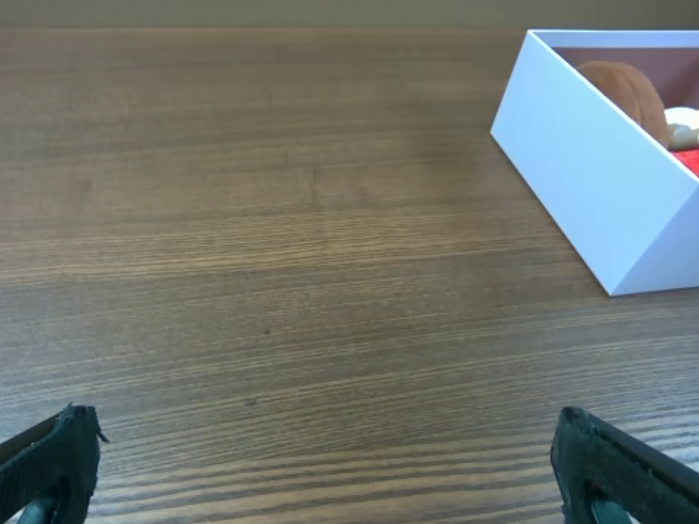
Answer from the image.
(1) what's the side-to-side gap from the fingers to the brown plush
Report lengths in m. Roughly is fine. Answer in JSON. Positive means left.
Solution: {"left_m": -0.20}
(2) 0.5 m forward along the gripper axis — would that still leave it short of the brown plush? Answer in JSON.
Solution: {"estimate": false}
